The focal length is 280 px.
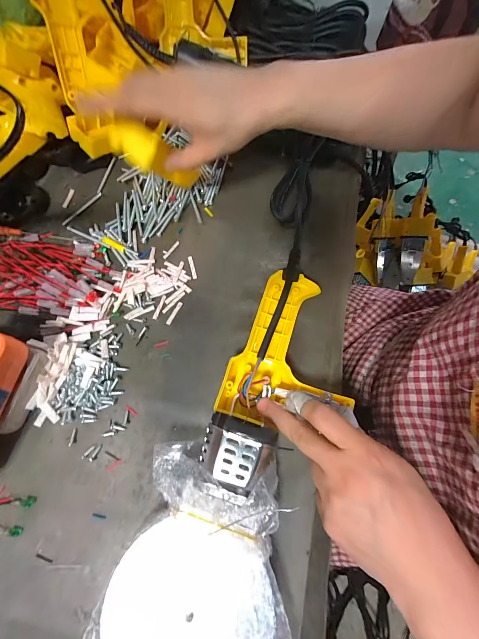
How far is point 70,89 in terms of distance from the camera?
13.91 inches

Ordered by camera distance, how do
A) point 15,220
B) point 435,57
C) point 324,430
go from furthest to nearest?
1. point 15,220
2. point 435,57
3. point 324,430

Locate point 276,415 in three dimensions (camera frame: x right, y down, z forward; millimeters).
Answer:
(31, 80, 236)

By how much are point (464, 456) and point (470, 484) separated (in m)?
0.02

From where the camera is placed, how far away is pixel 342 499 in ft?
0.61

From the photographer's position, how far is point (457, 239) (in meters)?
1.22

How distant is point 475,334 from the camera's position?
0.624ft

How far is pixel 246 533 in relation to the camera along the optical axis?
0.21m

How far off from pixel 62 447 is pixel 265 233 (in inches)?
12.15

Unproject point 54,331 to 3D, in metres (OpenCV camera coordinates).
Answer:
(-0.190, 0.012, 0.287)

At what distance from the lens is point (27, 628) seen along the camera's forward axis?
0.21 meters

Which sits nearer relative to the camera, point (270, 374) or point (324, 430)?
point (324, 430)

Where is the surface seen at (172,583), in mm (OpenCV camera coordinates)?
(-48, 190, 202)

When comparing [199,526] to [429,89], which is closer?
[199,526]

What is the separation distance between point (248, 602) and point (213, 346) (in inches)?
7.77

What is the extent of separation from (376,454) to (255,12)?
59.1 cm

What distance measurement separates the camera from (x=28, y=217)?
337mm

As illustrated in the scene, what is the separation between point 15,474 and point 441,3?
129.7 cm

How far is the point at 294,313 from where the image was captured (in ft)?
0.91

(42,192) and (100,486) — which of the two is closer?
(100,486)

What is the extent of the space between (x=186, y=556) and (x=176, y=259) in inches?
10.79

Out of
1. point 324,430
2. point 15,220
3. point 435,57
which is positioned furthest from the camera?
point 15,220

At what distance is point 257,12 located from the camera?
1.363ft
